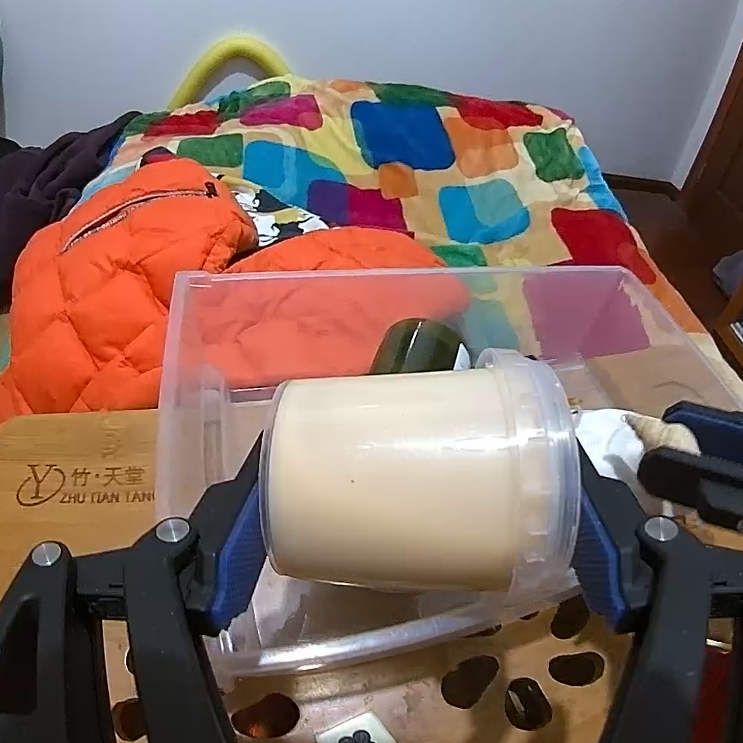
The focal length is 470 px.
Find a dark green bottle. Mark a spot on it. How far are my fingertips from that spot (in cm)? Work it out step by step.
Where the fingertips would meet: at (417, 438), depth ≈ 13.1 cm
Dark green bottle: at (419, 347), depth ≈ 18.5 cm
Forward = object depth - fingertip depth = 18.5 - 13.1 = 5.4 cm
Right of the fingertips ≈ 0.0 cm
Down from the fingertips ≈ -2.3 cm
Distance = √(forward² + right² + down²) = √(5.4² + 0.0² + (-2.3)²) = 5.9 cm
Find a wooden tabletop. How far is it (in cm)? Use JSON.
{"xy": [69, 496], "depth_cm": 16.7}
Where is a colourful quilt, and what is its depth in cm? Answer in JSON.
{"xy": [434, 161], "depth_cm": 71.0}
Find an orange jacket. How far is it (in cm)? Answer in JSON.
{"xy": [115, 283], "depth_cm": 27.2}
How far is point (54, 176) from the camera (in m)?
0.58
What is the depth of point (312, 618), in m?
0.16
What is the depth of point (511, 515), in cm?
8.4
